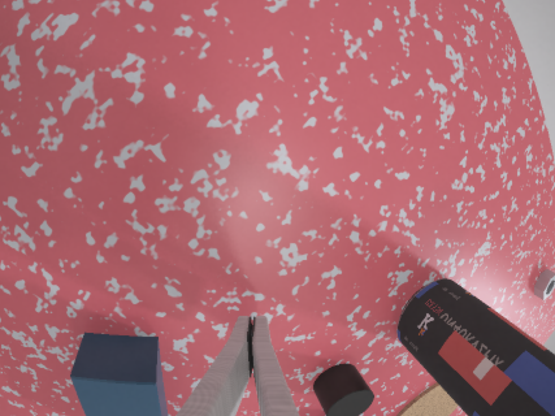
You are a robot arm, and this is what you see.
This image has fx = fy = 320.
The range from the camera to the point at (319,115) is 130 mm.
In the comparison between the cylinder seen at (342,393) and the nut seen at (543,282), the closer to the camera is the cylinder.
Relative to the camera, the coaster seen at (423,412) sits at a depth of 236 mm.
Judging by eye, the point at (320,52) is 122 mm from the camera.
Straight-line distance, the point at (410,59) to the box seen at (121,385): 197 mm.
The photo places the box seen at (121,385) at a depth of 108 mm.
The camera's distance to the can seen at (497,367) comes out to 109 mm.
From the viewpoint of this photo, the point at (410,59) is 133 mm away.
